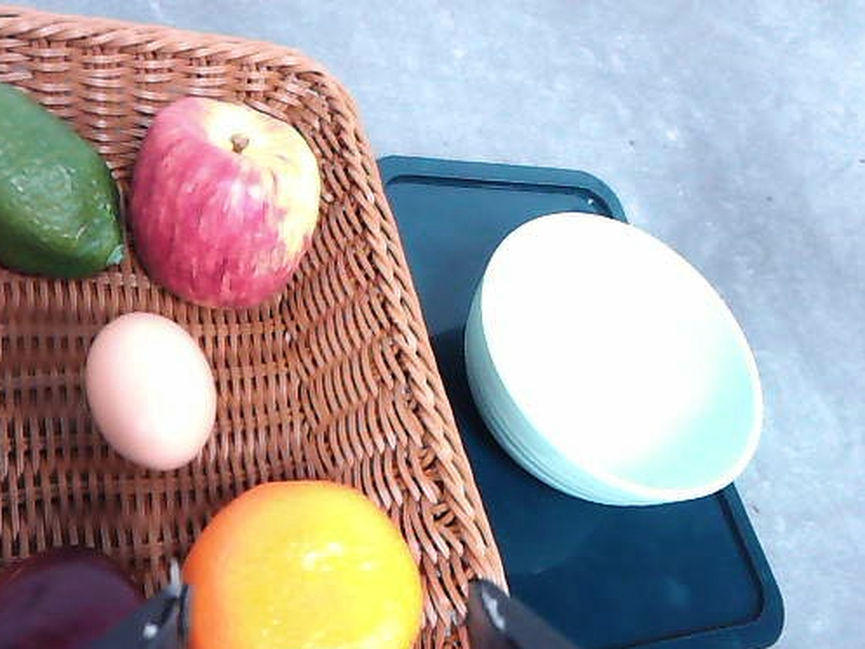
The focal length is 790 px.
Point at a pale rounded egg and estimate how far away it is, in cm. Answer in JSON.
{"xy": [150, 381], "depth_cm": 26.4}
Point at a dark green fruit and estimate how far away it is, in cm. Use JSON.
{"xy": [4, 169], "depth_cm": 26.7}
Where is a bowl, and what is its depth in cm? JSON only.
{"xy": [611, 366], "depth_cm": 39.8}
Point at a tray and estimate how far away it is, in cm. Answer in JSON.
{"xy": [665, 587], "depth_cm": 36.6}
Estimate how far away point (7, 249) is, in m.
0.285
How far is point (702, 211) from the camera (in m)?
0.500
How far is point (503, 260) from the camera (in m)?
0.343
